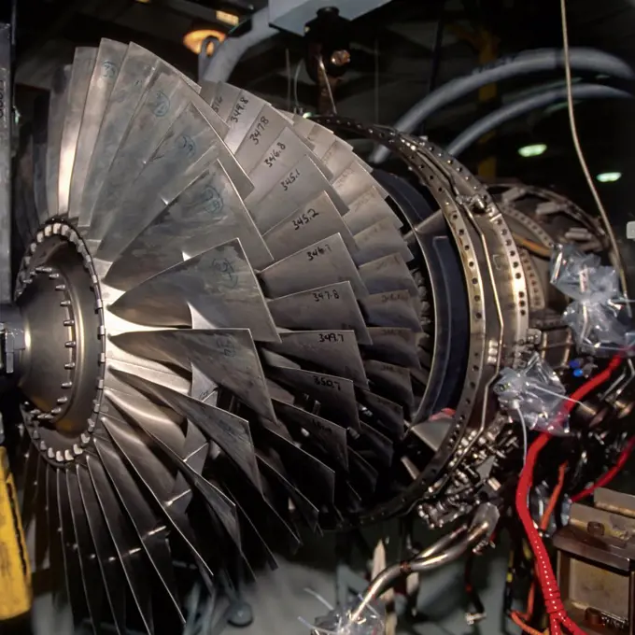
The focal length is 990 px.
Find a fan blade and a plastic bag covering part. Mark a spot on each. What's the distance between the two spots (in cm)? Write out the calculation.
Fan blade: pixel (116, 121), depth ≈ 146.0 cm
Plastic bag covering part: pixel (591, 301), depth ≈ 163.2 cm
Difference in the image plane ≈ 79.4 cm
Depth difference = 163.2 − 146.0 = 17.2 cm
Straight-line distance = √(difference in the image plane² + depth difference²) = √(79.4² + 17.2²) = 81.2 cm
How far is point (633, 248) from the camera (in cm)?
172.2
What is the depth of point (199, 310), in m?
1.370
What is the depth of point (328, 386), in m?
1.465
